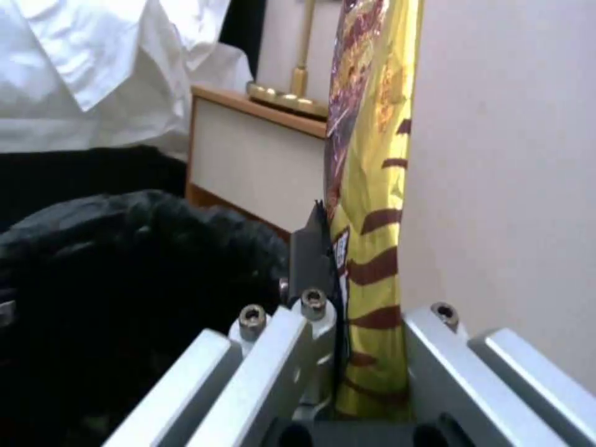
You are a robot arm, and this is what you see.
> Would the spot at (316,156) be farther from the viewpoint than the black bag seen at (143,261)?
yes
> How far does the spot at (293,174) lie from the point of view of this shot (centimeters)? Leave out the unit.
56
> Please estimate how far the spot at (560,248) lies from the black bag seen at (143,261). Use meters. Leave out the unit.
0.89
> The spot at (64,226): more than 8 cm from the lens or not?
yes
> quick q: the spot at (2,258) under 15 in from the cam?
yes
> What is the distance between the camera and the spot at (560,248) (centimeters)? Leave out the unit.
72
